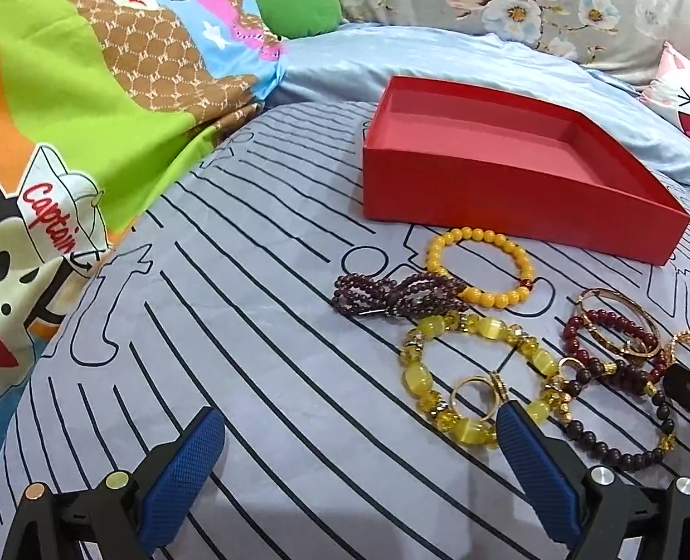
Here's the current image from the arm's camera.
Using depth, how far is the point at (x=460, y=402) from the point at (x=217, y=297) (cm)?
12.8

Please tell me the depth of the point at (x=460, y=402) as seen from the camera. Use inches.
5.0

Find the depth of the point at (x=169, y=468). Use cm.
7.3

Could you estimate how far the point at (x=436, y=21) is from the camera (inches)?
36.8

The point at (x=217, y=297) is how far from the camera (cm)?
17.0

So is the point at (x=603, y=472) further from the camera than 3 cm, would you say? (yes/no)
Yes.

